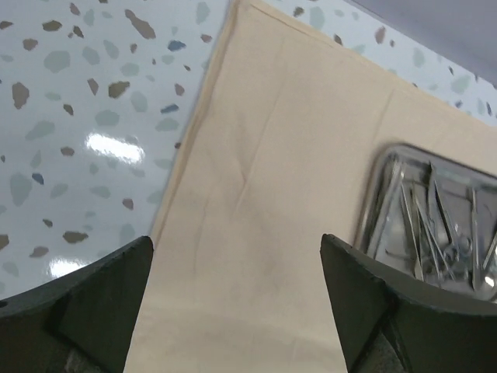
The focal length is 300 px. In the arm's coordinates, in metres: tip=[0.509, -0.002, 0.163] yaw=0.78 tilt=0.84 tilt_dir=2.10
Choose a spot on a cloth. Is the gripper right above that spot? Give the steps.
Cloth: at (296, 116)
Spot straight below the gripper: (200, 208)
Error right in the picture ≈ 0.096 m
Error up in the picture ≈ 0.093 m
Picture right, in the arm's axes = (cos(yaw), sin(yaw)) = (cos(0.78), sin(0.78)) = (0.711, 0.703)
Picture up, in the arm's axes = (-sin(yaw), cos(yaw)) = (-0.703, 0.711)
Move = error right × picture right + error up × picture up = 0.096 × (0.711, 0.703) + 0.093 × (-0.703, 0.711) = (0.003, 0.134) m
New position = tip + move = (0.509, -0.002) + (0.003, 0.134) = (0.512, 0.132) m
Distance to move = √(0.003² + 0.134²) = 0.134 m
Lined up (within 0.02 m)? 0.134 ≥ 0.02, so no
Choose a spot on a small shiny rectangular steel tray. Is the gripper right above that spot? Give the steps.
Small shiny rectangular steel tray: at (429, 221)
Spot straight below the gripper: (200, 208)
Error right in the picture ≈ 0.275 m
Error up in the picture ≈ -0.022 m
Picture right, in the arm's axes = (cos(yaw), sin(yaw)) = (cos(0.78), sin(0.78)) = (0.711, 0.703)
Picture up, in the arm's axes = (-sin(yaw), cos(yaw)) = (-0.703, 0.711)
Move = error right × picture right + error up × picture up = 0.275 × (0.711, 0.703) + (-0.022) × (-0.703, 0.711) = (0.211, 0.178) m
New position = tip + move = (0.509, -0.002) + (0.211, 0.178) = (0.720, 0.176) m
Distance to move = √(0.211² + 0.178²) = 0.276 m
Lined up (within 0.02 m)? 0.276 ≥ 0.02, so no
